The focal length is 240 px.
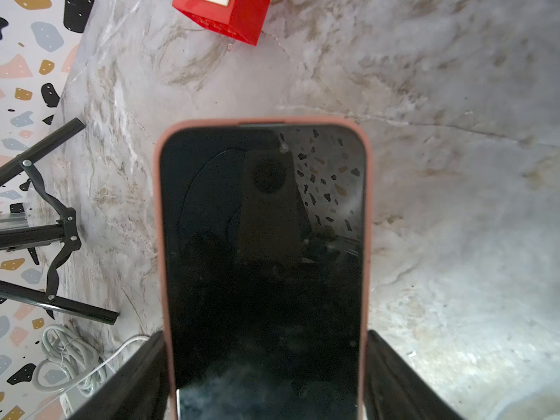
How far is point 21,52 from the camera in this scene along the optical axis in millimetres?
306

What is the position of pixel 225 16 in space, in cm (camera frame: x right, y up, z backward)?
(-3.6, 11.7, -15.0)

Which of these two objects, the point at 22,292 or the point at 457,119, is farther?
the point at 22,292

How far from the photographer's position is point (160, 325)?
27.9 centimetres

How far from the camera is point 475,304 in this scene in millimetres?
129

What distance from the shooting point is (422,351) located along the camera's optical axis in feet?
0.471

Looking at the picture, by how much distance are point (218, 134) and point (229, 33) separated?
149 millimetres

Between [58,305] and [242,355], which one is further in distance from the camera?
[58,305]

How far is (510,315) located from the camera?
123 millimetres

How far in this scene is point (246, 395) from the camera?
0.085 m

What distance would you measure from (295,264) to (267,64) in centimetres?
15.0

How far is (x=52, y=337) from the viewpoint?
1.334 feet

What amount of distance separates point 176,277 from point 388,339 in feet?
0.451

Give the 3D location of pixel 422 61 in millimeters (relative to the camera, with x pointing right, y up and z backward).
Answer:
(75, 74, -129)

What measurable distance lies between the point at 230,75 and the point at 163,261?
164 millimetres

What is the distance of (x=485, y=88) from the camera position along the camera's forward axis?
119 mm

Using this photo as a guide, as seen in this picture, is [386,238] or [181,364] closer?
[181,364]

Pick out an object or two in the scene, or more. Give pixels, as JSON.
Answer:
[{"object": "phone", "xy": [263, 236]}]
